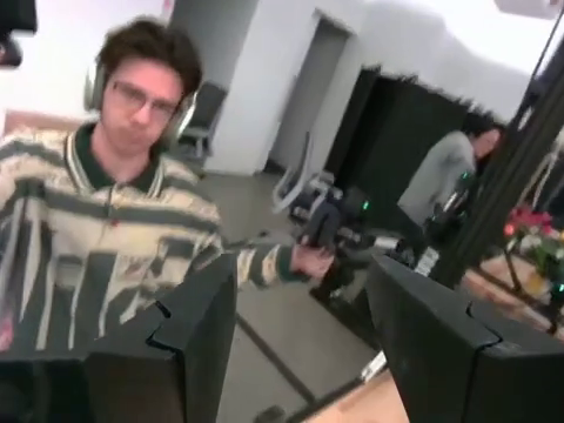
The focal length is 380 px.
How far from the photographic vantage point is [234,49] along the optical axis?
13.185 ft

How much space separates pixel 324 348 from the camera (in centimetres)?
225.2

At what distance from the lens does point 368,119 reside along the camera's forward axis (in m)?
4.025

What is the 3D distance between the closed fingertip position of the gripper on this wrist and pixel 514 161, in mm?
782

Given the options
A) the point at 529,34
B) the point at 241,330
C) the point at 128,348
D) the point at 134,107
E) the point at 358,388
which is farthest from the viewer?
the point at 529,34

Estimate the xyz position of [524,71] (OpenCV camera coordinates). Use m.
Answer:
(2.468, -1.428, 3.895)

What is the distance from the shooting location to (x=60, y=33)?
9.065 ft

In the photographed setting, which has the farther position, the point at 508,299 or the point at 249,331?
the point at 249,331

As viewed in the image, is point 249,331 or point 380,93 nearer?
point 249,331

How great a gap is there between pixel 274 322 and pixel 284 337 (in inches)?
5.06

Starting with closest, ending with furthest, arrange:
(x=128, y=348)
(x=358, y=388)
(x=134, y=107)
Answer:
(x=128, y=348) → (x=134, y=107) → (x=358, y=388)

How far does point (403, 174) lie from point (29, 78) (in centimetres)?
320.0

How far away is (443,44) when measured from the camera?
414.8 centimetres

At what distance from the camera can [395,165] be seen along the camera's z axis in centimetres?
372.2

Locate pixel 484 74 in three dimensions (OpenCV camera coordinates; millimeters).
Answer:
(2135, -1443, 4037)

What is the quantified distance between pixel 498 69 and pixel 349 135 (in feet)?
5.477

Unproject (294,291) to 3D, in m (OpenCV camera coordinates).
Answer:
(0.085, 0.566, 2.711)

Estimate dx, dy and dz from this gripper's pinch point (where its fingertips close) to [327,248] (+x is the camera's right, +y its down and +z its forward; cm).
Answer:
(9.3, 6.6, 76.5)

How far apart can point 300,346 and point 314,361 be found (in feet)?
0.392

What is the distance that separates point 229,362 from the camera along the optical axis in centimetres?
186.8

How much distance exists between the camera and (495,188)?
76.7cm

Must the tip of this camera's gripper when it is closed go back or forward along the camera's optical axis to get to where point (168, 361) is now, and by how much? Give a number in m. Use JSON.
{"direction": "back", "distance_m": 0.054}

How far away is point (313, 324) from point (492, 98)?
322.6 cm

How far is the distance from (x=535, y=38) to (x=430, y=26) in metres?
1.016

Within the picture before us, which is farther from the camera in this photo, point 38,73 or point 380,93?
point 380,93

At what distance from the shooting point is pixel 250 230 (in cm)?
331.6

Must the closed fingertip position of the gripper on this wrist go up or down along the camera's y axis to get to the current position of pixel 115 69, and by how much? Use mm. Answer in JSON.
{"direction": "up", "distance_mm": 238}
